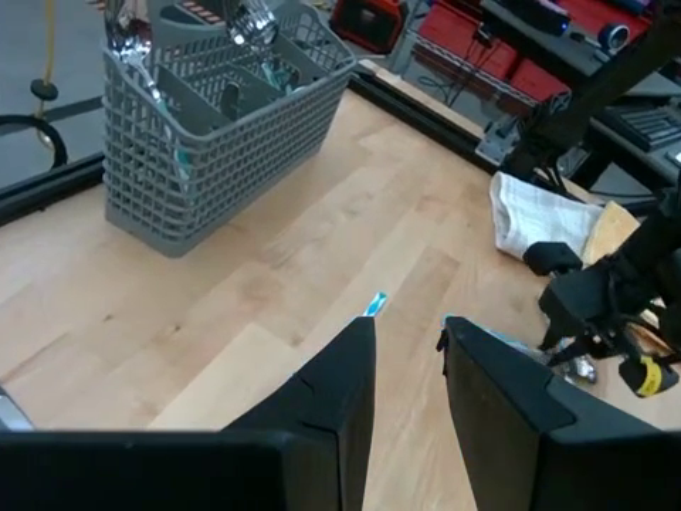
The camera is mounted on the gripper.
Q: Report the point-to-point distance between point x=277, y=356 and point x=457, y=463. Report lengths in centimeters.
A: 17.4 centimetres
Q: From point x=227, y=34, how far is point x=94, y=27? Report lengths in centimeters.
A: 232.0 centimetres
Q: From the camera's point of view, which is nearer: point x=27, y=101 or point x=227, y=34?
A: Point x=227, y=34
